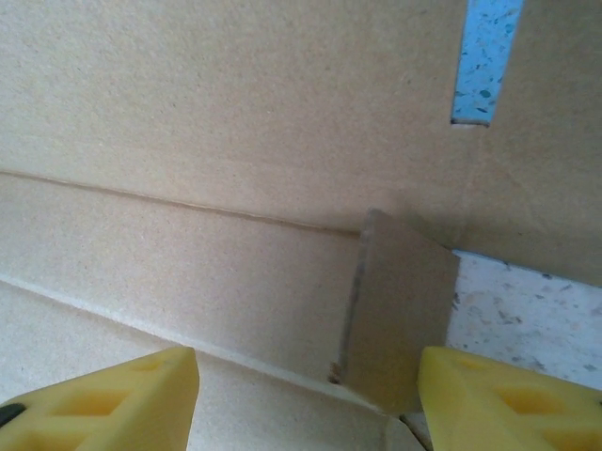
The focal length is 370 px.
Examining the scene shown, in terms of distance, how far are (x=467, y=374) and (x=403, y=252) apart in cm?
2.9

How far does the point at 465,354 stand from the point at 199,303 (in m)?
0.093

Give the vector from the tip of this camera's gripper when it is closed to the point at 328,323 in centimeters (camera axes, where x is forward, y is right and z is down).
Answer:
(2.5, 0.7, -0.4)

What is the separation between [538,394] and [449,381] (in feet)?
0.052

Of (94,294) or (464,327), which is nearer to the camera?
(464,327)

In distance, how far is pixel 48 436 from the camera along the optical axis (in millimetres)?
59

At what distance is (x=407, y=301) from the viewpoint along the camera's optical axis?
0.090 metres

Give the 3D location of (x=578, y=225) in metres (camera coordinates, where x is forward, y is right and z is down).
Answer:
(0.099, 0.075, -0.001)

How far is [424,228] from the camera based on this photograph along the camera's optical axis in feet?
0.378

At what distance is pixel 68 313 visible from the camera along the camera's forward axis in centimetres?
16.2

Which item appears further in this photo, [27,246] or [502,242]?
[27,246]

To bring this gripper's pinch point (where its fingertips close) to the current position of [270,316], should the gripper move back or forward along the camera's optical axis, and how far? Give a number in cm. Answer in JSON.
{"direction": "forward", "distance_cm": 3.4}

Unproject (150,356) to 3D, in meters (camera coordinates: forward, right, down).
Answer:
(0.085, -0.035, 0.029)

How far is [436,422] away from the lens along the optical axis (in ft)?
0.273

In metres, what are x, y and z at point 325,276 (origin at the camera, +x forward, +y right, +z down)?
(0.122, 0.008, 0.016)

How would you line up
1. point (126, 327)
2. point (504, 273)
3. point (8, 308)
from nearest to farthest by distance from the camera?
point (504, 273) → point (126, 327) → point (8, 308)

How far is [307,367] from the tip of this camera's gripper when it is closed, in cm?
2.6

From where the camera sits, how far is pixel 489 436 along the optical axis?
60mm

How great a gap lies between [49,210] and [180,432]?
0.152 metres

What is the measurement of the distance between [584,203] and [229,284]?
113 mm

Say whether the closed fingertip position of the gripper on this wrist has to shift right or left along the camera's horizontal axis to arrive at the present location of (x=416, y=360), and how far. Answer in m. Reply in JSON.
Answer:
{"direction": "right", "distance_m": 0.027}

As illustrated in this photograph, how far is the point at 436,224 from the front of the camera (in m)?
0.114

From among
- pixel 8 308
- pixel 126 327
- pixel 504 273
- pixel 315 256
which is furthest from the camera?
pixel 8 308

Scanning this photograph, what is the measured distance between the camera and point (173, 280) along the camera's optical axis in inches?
5.72

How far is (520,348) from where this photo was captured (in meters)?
0.098

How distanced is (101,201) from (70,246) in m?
0.026

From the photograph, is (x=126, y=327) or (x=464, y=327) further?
(x=126, y=327)
